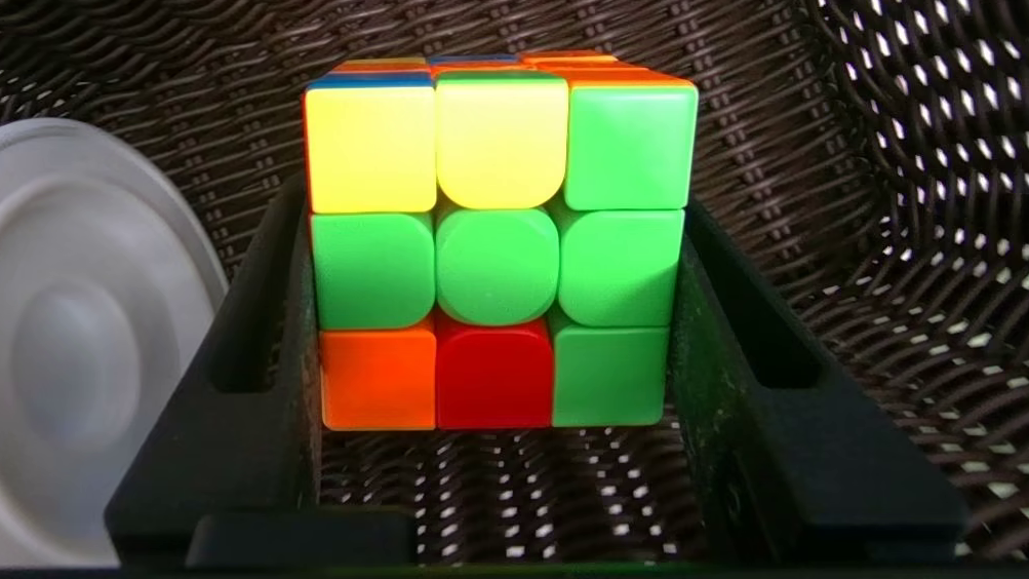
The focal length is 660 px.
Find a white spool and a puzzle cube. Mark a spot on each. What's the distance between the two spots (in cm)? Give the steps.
White spool: pixel (1, 342), depth ≈ 11.5 cm
Puzzle cube: pixel (498, 240), depth ≈ 10.6 cm
Offset in the image plane ≈ 8.8 cm
Depth offset = 11.5 − 10.6 = 0.9 cm
Total distance = √(offset in the image plane² + depth offset²) = √(8.8² + 0.9²) = 8.8 cm
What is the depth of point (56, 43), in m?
0.177
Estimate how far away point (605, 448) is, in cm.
15.9
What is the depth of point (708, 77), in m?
0.187
